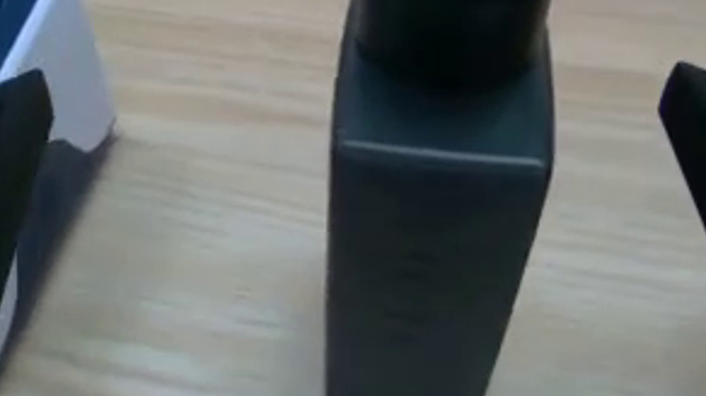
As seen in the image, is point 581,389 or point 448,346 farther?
point 581,389

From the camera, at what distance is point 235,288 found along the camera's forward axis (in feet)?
0.77

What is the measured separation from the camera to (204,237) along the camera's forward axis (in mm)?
245

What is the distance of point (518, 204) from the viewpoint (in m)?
0.13

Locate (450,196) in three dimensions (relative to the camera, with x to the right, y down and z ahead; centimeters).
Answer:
(1.5, 0.0, 12.7)

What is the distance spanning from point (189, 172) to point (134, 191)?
0.064ft

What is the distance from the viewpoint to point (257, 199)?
0.840 feet

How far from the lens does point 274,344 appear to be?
222 mm

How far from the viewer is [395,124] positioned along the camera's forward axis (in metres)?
0.13

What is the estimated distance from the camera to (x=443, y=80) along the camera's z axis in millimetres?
129

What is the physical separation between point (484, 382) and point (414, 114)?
0.07 m

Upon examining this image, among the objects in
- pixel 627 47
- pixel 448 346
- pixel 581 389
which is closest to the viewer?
pixel 448 346

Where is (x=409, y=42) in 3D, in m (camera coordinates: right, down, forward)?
(0.009, -0.025, 0.126)

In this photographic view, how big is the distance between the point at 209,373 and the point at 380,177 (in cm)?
11.2

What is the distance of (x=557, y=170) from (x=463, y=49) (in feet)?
0.50

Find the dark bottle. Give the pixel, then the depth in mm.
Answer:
(448, 175), 124 mm

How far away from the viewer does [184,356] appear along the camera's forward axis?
219 mm

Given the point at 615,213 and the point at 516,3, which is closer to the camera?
the point at 516,3
